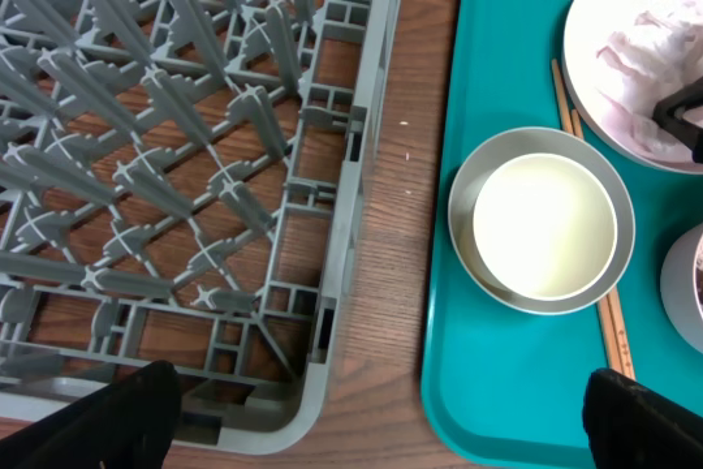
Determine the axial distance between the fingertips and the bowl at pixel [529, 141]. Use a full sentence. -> The forward distance from the fingertips along the tool axis to the bowl at pixel [529, 141] is 205 millimeters.
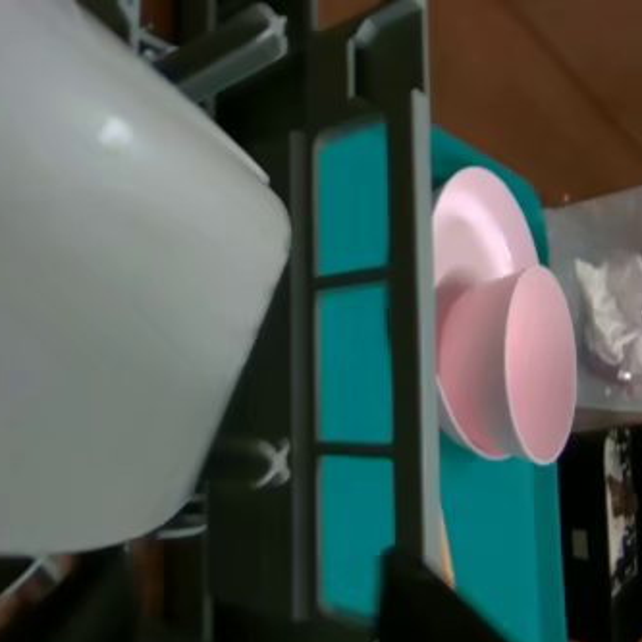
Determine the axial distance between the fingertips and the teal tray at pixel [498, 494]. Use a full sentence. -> The forward distance from the fingertips along the tool axis to the teal tray at pixel [498, 494] is 283 millimeters.
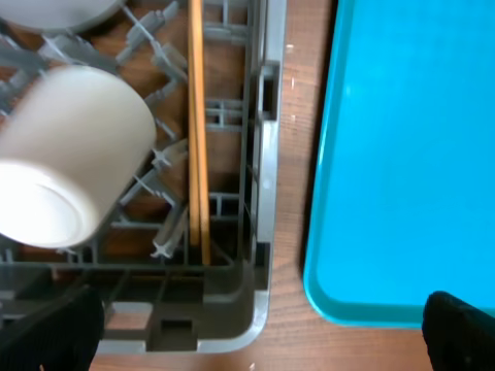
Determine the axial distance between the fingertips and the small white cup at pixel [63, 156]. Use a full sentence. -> The forward distance from the fingertips along the tool axis to the small white cup at pixel [63, 156] is 70 millimeters.
